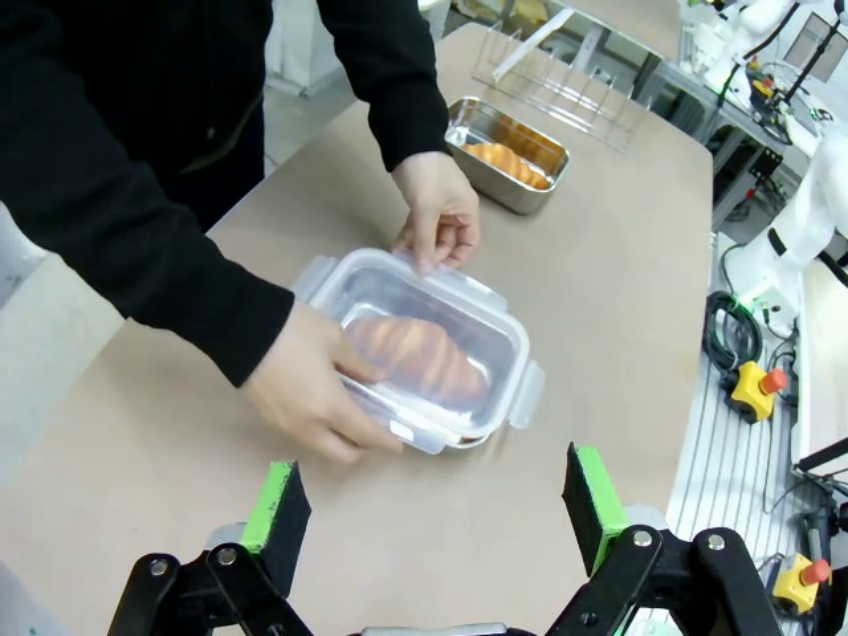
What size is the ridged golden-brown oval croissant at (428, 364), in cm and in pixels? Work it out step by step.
Physical size ≈ 12.5 cm
Opposite edges: (375, 317), (475, 406)
Size in pixels = √((475 - 375)² + (406 - 317)²) = 134 px
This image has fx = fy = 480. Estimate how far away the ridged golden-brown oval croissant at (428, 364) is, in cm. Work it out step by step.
Depth = focal length × physical size / size in pixels = 480 × 12.5 / 134 = 44.8 cm
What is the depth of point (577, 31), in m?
2.668
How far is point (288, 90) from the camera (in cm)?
200.3
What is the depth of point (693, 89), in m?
1.300
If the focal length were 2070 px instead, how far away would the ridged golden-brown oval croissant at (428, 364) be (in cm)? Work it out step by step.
Depth = focal length × physical size / size in pixels = 2070 × 12.5 / 134 = 193.1 cm
